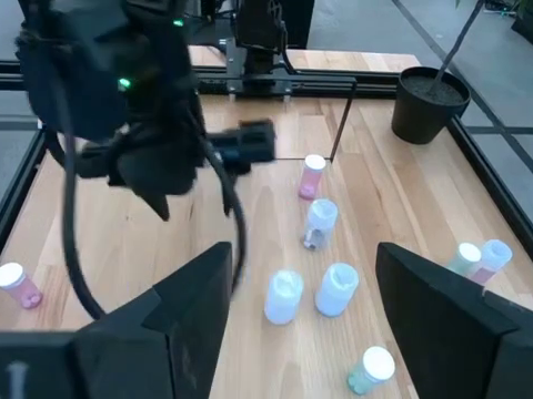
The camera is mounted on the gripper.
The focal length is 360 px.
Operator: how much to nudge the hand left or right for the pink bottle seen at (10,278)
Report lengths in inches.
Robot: Around 10.6 inches left.
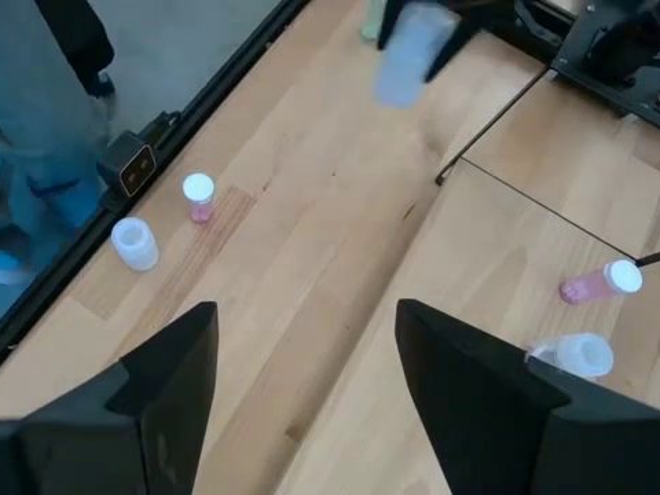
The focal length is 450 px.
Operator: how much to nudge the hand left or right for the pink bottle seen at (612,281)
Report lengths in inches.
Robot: Around 10.4 inches right.
